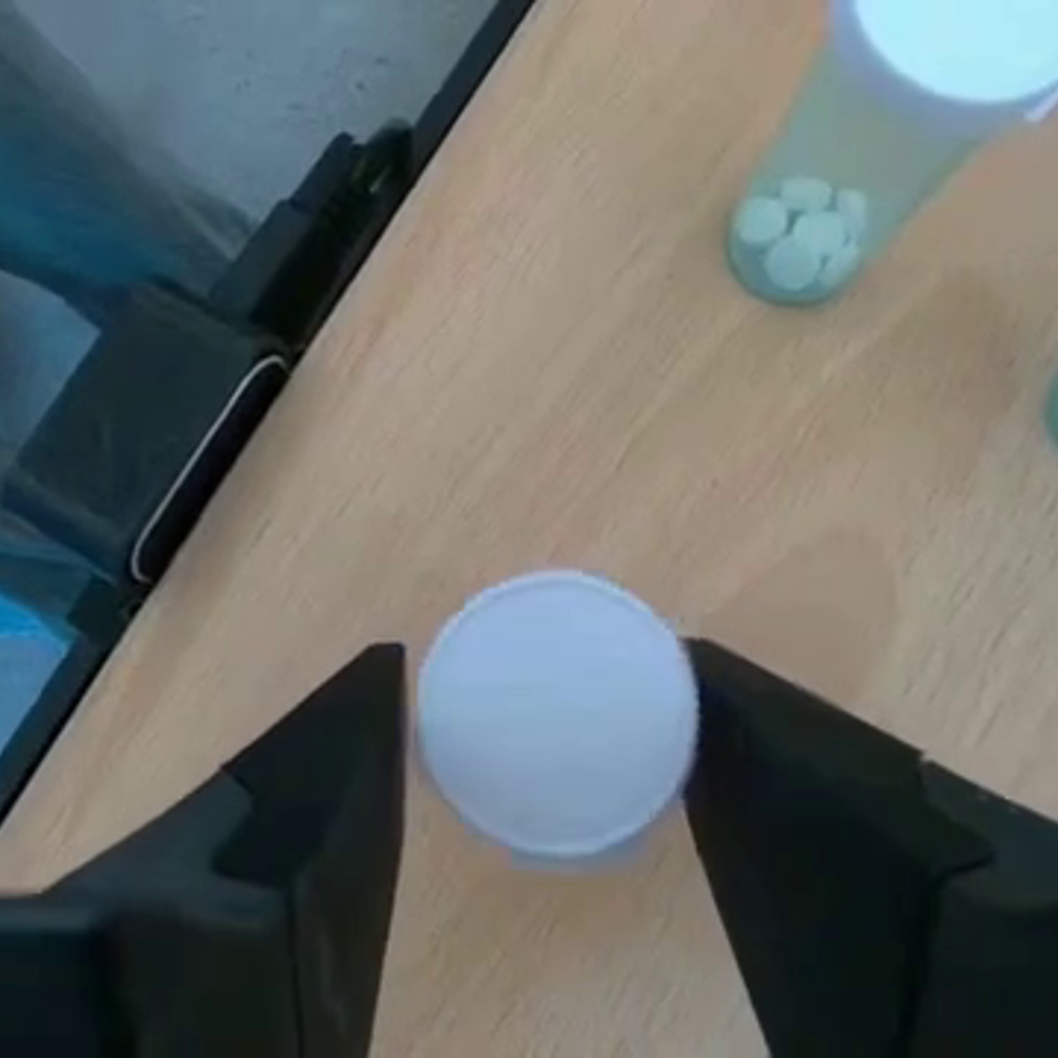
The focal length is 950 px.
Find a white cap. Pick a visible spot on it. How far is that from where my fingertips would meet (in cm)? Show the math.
Where the fingertips would meet: pixel (557, 688), depth ≈ 10.9 cm
White cap: pixel (559, 689), depth ≈ 8.4 cm
Ahead = object depth - fingertip depth = 8.4 - 10.9 = -2.5 cm
Right of the fingertips ≈ -0.2 cm
Down from the fingertips ≈ -0.4 cm
Straight-line distance = √(ahead² + right² + down²) = √((-2.5)² + (-0.2)² + (-0.4)²) = 2.5 cm
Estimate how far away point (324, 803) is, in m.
0.067
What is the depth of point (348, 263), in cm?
16.7
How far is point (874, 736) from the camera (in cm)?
8.0
